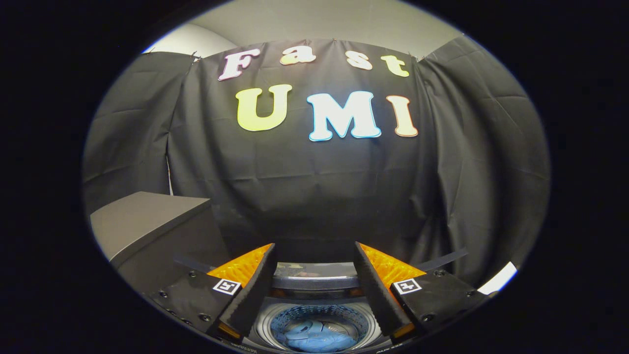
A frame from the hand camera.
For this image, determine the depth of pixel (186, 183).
73.6cm

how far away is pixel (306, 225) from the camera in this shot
80.6cm

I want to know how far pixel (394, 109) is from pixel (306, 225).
85.2cm

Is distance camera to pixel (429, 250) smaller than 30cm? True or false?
false

